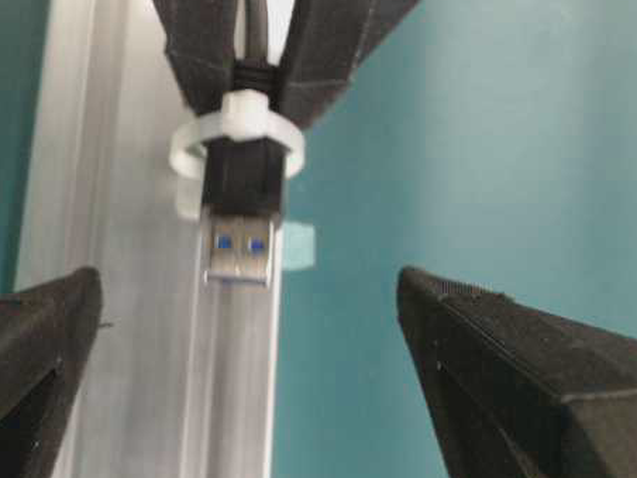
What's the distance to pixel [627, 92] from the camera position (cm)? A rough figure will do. 26cm
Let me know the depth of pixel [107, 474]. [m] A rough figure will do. 0.20m
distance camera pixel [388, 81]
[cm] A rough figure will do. 25cm
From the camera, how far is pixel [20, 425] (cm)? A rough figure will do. 13cm
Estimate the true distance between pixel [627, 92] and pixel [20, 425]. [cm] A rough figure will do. 20cm
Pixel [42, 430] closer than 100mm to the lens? no
